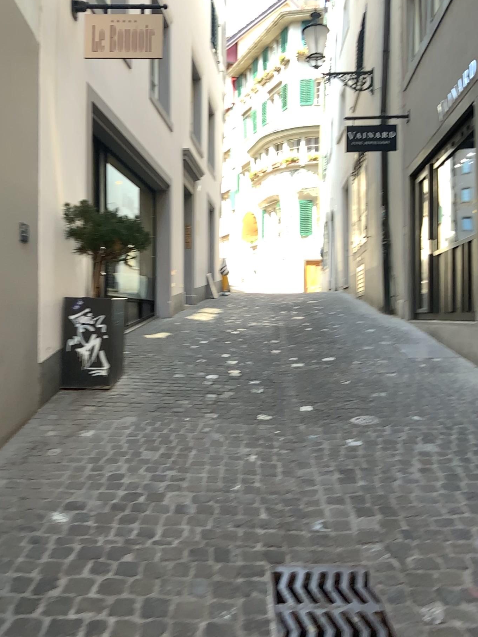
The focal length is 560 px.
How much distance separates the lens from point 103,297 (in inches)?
186

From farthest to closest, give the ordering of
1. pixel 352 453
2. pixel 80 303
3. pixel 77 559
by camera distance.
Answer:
pixel 80 303, pixel 352 453, pixel 77 559

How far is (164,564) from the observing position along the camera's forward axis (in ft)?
7.10

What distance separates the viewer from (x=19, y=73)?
143 inches

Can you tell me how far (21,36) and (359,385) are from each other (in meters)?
3.61

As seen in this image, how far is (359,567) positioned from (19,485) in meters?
1.70

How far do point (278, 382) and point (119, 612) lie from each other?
319 cm

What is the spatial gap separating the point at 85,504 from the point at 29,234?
205 cm

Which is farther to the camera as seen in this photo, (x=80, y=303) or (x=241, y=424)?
(x=80, y=303)

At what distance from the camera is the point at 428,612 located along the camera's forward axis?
191cm

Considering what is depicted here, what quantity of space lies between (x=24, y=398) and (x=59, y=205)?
1.70m

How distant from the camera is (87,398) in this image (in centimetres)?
442

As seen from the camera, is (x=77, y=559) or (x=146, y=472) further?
(x=146, y=472)

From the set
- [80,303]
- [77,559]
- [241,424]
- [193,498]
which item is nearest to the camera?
[77,559]

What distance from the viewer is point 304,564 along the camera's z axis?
2199 millimetres

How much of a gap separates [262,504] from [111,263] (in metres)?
2.91

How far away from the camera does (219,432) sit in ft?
12.0

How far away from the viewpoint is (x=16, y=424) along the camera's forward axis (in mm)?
3595

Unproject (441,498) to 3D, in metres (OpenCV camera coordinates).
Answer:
(0.96, 0.85, 2.69)

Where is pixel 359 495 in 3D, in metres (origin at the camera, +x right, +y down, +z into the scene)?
(0.59, 0.86, 2.75)

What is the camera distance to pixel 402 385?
471 cm

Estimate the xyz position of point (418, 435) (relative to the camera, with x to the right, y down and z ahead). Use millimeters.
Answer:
(1118, 728, 3535)

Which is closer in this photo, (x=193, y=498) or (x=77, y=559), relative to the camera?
(x=77, y=559)
